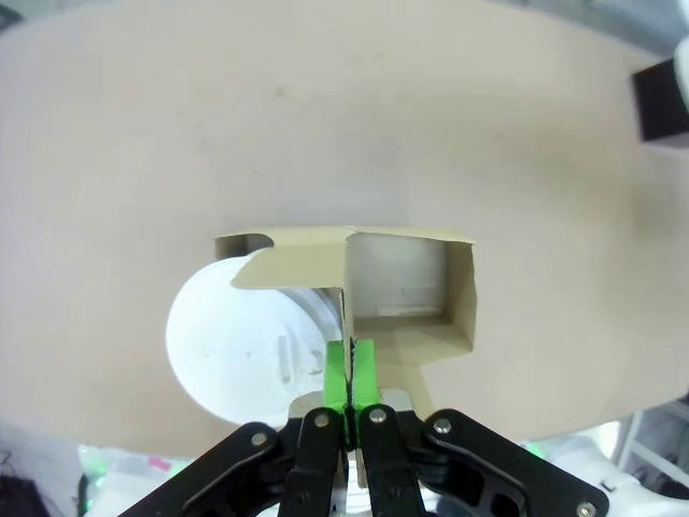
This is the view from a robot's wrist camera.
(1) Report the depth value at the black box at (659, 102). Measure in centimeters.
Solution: 39.1
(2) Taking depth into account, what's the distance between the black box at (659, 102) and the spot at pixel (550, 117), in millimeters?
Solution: 191
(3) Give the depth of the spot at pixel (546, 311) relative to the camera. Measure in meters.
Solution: 0.458
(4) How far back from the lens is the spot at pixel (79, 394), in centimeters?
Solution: 40.9
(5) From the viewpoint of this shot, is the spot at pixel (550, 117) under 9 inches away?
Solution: No.
